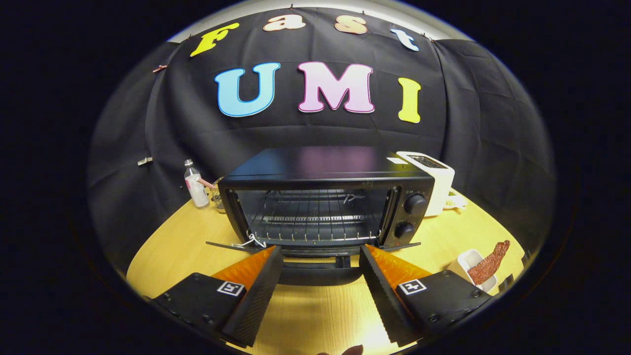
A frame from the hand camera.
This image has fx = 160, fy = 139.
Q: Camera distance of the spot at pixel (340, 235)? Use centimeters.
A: 30.3
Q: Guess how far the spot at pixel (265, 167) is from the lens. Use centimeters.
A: 25.3
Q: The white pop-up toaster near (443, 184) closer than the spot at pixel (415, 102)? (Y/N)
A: Y
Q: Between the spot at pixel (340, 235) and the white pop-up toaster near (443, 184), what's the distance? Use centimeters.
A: 30.6
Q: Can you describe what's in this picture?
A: A fisheye view shows a two-jawed gripper in front of a black oven on a light wooden table, with a white appliance, a bottle and a reddish-brown item in a pale container nearby, and colourful letters on a black cloth behind.
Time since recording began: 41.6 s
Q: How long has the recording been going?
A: The recording has been going for 41.6 seconds.
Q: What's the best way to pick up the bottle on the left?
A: Grip it gently around its sides.
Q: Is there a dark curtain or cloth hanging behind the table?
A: Yes, a black cloth hangs behind the table.
